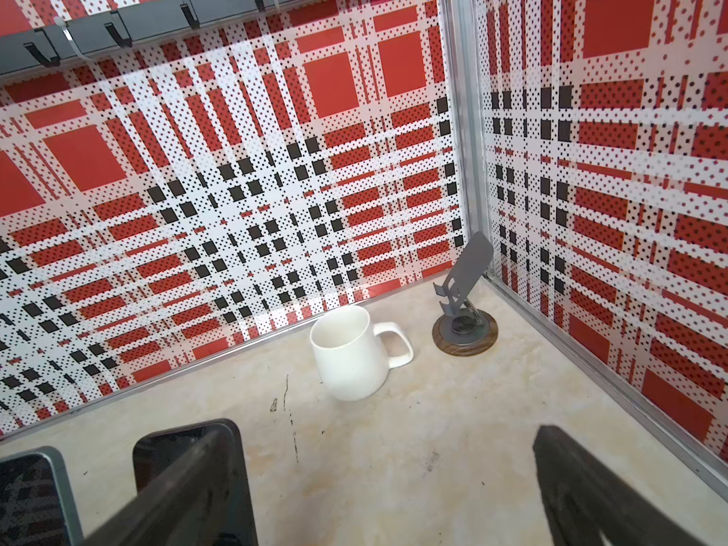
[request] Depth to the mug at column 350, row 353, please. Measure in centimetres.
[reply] 37.7 cm
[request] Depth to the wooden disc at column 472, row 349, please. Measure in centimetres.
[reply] 42.8 cm
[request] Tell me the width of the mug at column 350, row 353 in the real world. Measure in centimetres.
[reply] 10.3 cm
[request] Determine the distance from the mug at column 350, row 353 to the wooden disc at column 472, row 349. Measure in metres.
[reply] 0.168 m
